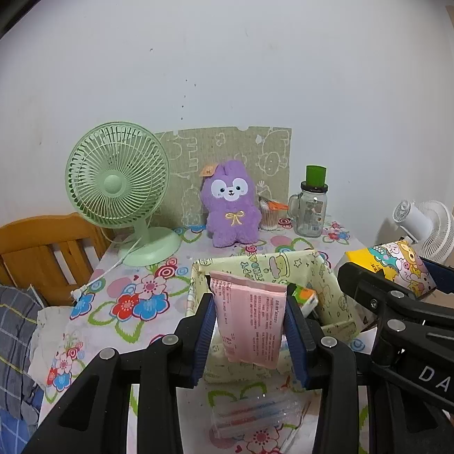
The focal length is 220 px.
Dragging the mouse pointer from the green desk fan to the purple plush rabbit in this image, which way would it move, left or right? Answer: right
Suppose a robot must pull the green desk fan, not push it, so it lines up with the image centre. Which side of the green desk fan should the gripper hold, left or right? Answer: right
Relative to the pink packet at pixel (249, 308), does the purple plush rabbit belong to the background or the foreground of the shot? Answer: the background
